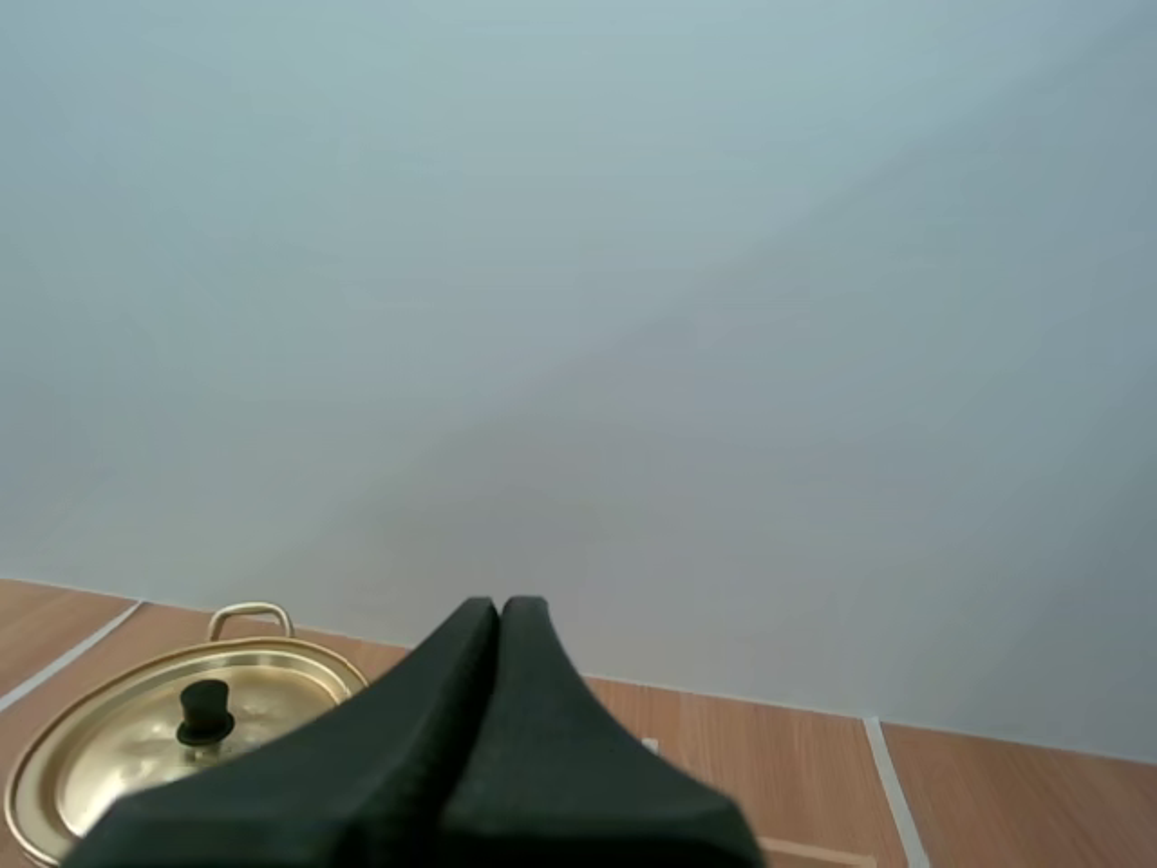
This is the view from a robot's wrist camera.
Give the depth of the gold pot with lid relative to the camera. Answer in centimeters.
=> 38.1 cm
